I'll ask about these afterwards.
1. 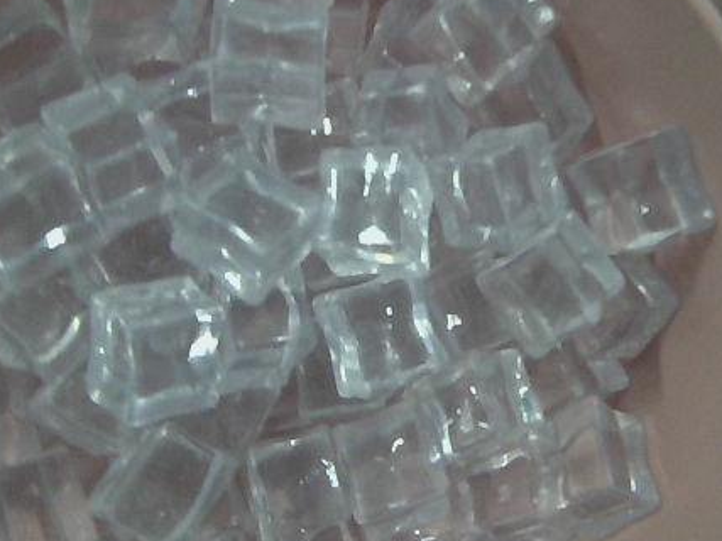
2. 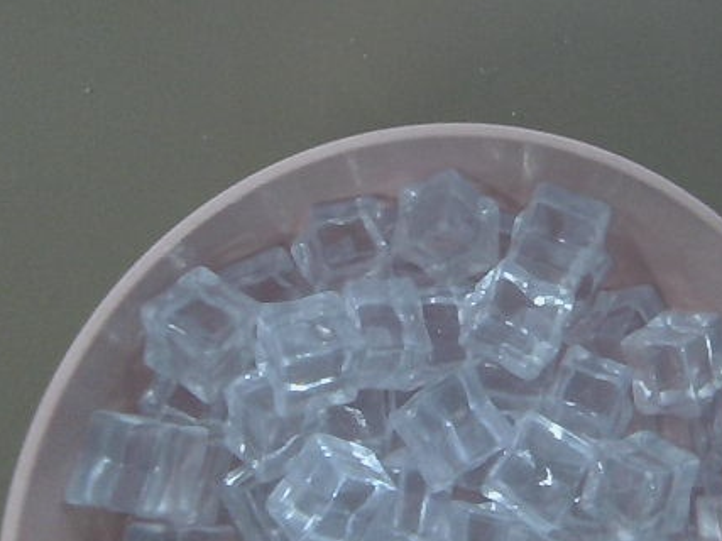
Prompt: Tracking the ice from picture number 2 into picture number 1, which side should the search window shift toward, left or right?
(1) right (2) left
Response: (1)

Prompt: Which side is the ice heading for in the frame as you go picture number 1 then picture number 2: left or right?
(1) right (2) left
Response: (2)

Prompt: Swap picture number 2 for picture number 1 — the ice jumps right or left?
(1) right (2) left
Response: (1)

